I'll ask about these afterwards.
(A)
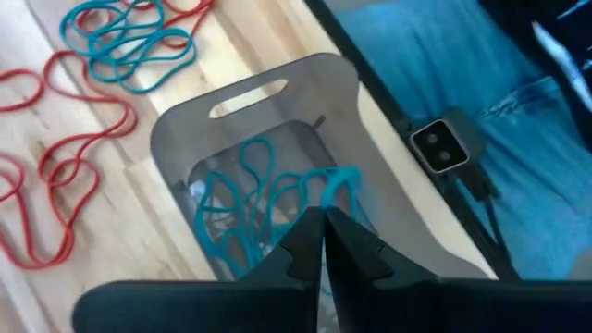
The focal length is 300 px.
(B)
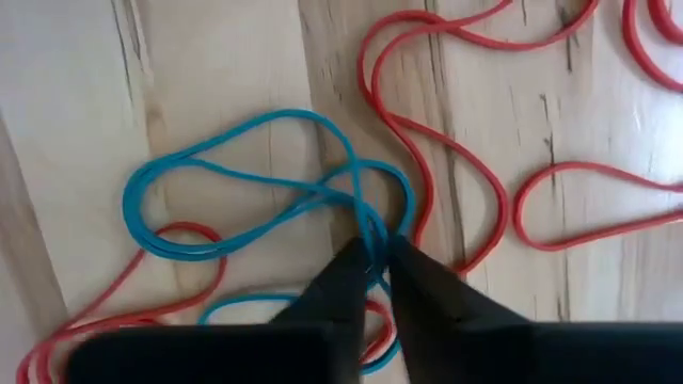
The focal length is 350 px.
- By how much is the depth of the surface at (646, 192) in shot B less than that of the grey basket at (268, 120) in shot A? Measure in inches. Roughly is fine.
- 6 in
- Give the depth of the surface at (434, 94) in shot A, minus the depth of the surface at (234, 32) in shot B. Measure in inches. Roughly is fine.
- 15 in
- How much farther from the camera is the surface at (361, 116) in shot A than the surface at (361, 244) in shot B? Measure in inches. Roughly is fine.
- 8 in
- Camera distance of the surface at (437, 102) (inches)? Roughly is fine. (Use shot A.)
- 19 in
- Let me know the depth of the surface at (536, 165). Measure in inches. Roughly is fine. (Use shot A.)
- 17 in
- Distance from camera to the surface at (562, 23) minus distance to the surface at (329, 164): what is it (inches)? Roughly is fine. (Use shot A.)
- 7 in
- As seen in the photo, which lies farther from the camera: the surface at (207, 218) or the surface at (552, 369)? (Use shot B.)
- the surface at (207, 218)
